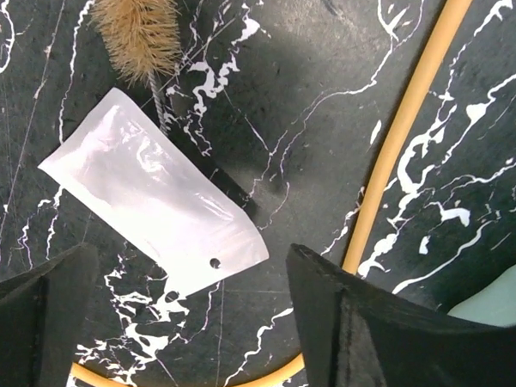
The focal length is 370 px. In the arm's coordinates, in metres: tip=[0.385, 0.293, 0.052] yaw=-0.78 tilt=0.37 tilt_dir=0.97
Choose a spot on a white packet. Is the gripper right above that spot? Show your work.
White packet: at (118, 165)
Where the gripper would land: (194, 221)
Error right in the picture ≈ -0.032 m
Error up in the picture ≈ 0.026 m
Picture right, in the arm's axes = (cos(yaw), sin(yaw)) = (cos(-0.78), sin(-0.78)) = (0.711, -0.703)
Picture up, in the arm's axes = (-sin(yaw), cos(yaw)) = (0.703, 0.711)
Move = error right × picture right + error up × picture up = -0.032 × (0.711, -0.703) + 0.026 × (0.703, 0.711) = (-0.004, 0.041) m
Target = tip + move = (0.385, 0.293) + (-0.004, 0.041) = (0.381, 0.334) m
Length of the move = √((-0.004)² + 0.041²) = 0.041 m
Lined up (within 0.02 m)? 0.041 ≥ 0.02, so no
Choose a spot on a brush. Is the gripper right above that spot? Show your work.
Brush: at (136, 22)
Where the gripper would land: (194, 221)
Error right in the picture ≈ -0.016 m
Error up in the picture ≈ 0.081 m
Picture right, in the arm's axes = (cos(yaw), sin(yaw)) = (cos(-0.78), sin(-0.78)) = (0.711, -0.703)
Picture up, in the arm's axes = (-sin(yaw), cos(yaw)) = (0.703, 0.711)
Move = error right × picture right + error up × picture up = -0.016 × (0.711, -0.703) + 0.081 × (0.703, 0.711) = (0.046, 0.069) m
Target = tip + move = (0.385, 0.293) + (0.046, 0.069) = (0.431, 0.362) m
Length of the move = √(0.046² + 0.069²) = 0.083 m
Lined up (within 0.02 m)? 0.083 ≥ 0.02, so no
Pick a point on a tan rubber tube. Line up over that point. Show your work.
Tan rubber tube: at (354, 254)
Where the gripper would land: (194, 221)
Error right in the picture ≈ 0.078 m
Error up in the picture ≈ -0.022 m
Picture right, in the arm's axes = (cos(yaw), sin(yaw)) = (cos(-0.78), sin(-0.78)) = (0.711, -0.703)
Picture up, in the arm's axes = (-sin(yaw), cos(yaw)) = (0.703, 0.711)
Move = error right × picture right + error up × picture up = 0.078 × (0.711, -0.703) + (-0.022) × (0.703, 0.711) = (0.040, -0.070) m
Target = tip + move = (0.385, 0.293) + (0.040, -0.070) = (0.425, 0.223) m
Length of the move = √(0.040² + (-0.070)²) = 0.081 m
Already lined up (within 0.02 m)? 0.081 ≥ 0.02, so no
